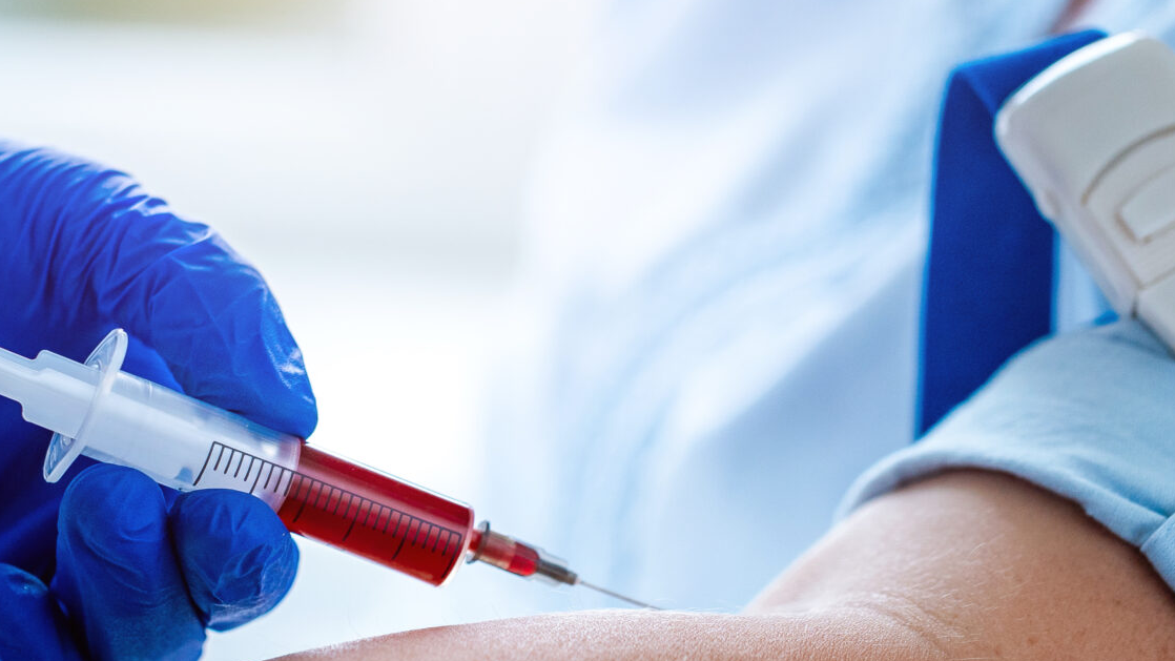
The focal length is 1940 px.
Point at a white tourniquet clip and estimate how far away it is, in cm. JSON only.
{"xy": [1162, 197], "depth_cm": 30.5}
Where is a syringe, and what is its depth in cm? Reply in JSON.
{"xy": [249, 466], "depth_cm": 30.6}
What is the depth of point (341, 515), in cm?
31.6
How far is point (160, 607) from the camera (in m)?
0.31
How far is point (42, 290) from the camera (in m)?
0.33
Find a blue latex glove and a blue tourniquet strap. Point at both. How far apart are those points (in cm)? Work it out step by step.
Blue latex glove: pixel (15, 544), depth: about 32.9 cm
Blue tourniquet strap: pixel (981, 238), depth: about 35.1 cm
Gap across the image: about 18.0 cm
Depth gap = 35.1 - 32.9 = 2.2 cm
Straight-line distance = sqrt(gap across the image^2 + depth gap^2) = sqrt(18.0^2 + 2.2^2) = 18.1 cm
